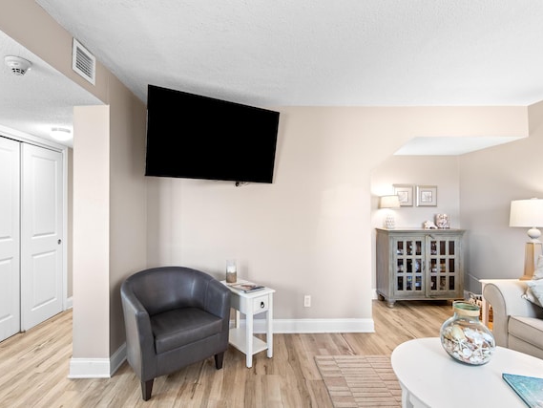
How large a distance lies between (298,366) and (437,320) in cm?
188

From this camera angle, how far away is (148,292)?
232cm

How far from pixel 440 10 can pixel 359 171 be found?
162 centimetres

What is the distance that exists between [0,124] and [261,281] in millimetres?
2849

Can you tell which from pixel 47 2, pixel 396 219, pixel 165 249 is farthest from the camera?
pixel 396 219

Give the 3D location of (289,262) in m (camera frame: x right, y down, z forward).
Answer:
(0.19, 0.61, 2.93)

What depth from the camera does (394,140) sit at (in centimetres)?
296

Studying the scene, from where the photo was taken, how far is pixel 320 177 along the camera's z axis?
2958mm

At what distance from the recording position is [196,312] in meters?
2.26

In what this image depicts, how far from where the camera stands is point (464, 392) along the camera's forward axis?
1234 mm

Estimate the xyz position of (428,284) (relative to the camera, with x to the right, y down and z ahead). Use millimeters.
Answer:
(1952, 1001, 3500)

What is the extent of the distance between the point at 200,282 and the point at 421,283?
8.94ft

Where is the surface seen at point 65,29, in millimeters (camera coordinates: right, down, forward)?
(-1216, -1029, 1650)

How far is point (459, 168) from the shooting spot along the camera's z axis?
3.96 m

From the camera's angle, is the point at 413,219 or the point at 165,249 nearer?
the point at 165,249

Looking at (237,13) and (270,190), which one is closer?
(237,13)

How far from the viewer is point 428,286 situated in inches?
138

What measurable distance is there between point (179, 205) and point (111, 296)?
1054 millimetres

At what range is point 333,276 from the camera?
2.94m

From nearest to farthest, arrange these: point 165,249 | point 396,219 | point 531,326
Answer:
point 531,326
point 165,249
point 396,219

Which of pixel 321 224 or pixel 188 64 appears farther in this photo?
pixel 321 224

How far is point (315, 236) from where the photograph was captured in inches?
116

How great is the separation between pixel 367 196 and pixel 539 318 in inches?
63.2
